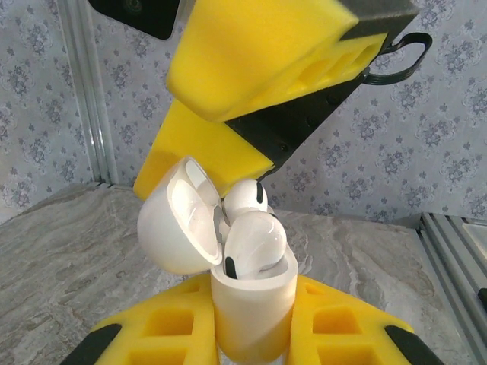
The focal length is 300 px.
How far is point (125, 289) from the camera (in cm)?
39.3
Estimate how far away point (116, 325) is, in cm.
6.3
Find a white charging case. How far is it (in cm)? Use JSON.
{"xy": [253, 296], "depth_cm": 6.3}
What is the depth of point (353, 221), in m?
0.563
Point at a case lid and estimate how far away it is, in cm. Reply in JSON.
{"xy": [179, 220], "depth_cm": 6.0}
